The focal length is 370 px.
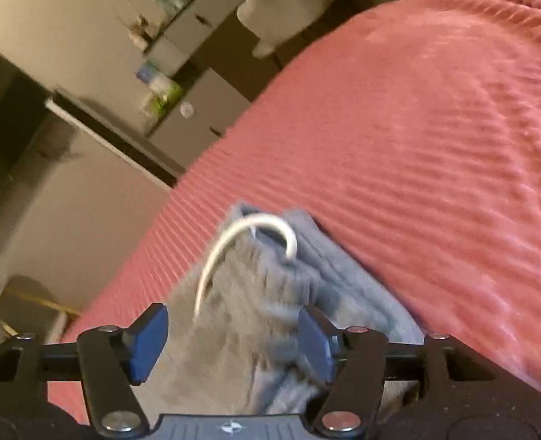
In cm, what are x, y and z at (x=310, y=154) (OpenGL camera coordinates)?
(4.7, 7.5, -42.7)

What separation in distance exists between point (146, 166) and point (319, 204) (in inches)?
57.63

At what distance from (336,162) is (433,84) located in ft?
0.423

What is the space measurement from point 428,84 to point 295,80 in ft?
1.041

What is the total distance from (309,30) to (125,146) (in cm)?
96.6

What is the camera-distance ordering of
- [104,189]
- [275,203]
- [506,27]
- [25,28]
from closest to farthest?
[506,27]
[275,203]
[25,28]
[104,189]

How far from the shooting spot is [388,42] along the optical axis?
0.442 metres

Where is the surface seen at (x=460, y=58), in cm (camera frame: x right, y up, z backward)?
(19.1, 15.9, -31.4)

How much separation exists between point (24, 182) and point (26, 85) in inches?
21.52

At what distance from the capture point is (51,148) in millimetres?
1741

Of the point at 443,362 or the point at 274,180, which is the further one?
the point at 274,180

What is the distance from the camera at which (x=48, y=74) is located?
1.538 meters

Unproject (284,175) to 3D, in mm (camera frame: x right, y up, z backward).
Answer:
(17, 53, -445)

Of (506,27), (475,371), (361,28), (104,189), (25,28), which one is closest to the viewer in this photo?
(475,371)

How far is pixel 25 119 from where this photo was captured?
1.563 meters

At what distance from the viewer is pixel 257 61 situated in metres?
1.529

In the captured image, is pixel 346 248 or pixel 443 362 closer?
pixel 443 362

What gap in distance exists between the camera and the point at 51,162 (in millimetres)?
1763

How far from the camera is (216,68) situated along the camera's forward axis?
1.489 m

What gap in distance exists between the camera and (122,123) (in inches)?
68.65

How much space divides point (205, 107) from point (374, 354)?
1.533 meters

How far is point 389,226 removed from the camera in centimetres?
27.4

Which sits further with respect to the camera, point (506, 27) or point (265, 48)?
point (265, 48)
